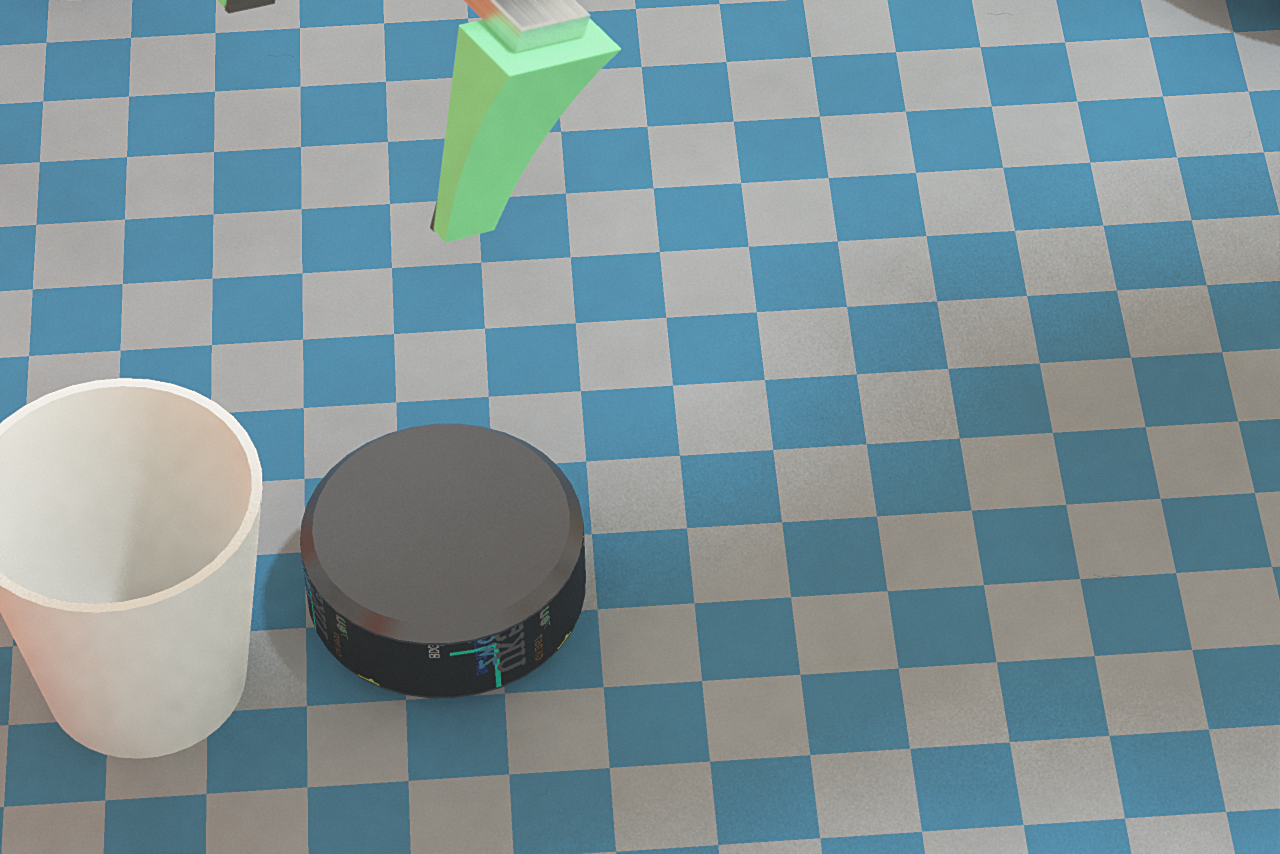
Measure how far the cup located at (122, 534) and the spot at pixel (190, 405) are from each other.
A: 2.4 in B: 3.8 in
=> A
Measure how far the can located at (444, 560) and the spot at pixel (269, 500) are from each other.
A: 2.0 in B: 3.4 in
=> B
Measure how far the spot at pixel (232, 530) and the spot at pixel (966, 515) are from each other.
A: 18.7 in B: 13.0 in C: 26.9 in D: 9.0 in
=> D
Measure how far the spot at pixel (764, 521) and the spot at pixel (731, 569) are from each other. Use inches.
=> 0.9 in
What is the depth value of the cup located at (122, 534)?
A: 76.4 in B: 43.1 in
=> B
